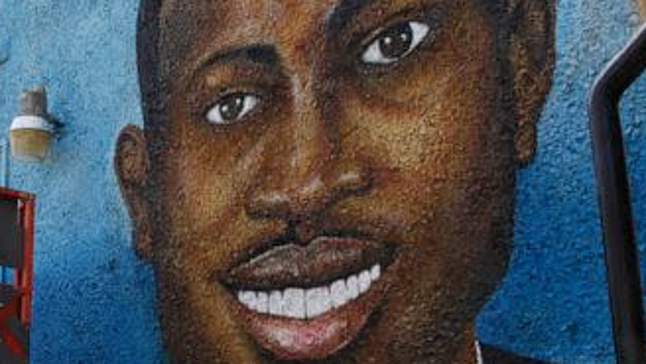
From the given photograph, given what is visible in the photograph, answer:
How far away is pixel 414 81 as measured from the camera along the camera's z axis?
16.8 ft

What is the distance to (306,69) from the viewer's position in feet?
18.1

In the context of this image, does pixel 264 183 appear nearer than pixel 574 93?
No

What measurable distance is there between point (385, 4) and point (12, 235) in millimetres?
2495

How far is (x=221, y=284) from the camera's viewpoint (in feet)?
18.8

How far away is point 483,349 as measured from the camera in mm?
4676

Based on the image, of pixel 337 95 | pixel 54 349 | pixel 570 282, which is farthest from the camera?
pixel 54 349

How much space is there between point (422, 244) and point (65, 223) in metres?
2.76

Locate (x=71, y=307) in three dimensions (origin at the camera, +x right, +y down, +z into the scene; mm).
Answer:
(-1607, 810, 6580)

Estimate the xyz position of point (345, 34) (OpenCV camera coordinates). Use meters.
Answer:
(0.12, -0.77, 5.41)

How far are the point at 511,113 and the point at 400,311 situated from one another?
1.06 m

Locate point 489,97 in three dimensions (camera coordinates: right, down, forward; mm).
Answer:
(765, -392, 4874)

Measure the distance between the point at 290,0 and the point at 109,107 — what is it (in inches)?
62.5

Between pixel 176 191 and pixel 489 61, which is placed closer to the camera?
pixel 489 61

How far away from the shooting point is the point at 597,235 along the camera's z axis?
4474mm

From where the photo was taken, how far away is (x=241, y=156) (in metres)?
5.75

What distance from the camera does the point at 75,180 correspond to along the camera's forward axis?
6.68m

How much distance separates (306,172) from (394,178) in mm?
532

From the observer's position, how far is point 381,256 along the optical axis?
5.09 m

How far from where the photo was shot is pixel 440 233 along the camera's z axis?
4899 millimetres

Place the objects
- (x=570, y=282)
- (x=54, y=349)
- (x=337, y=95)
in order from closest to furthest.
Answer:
(x=570, y=282)
(x=337, y=95)
(x=54, y=349)

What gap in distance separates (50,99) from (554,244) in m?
3.84
